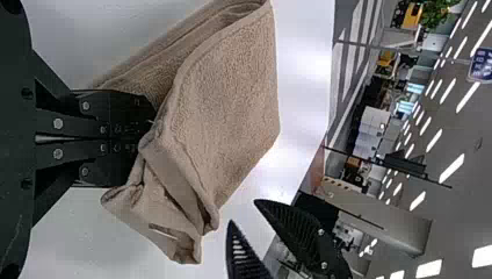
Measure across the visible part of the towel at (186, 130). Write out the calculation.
Real size ≈ 19.8 cm
Edge pixels: (181, 23), (193, 263)
Size in the image = √((193 − 181)² + (263 − 23)²) = 240 px
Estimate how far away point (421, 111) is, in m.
7.856
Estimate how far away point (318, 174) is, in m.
5.962
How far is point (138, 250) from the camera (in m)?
0.250
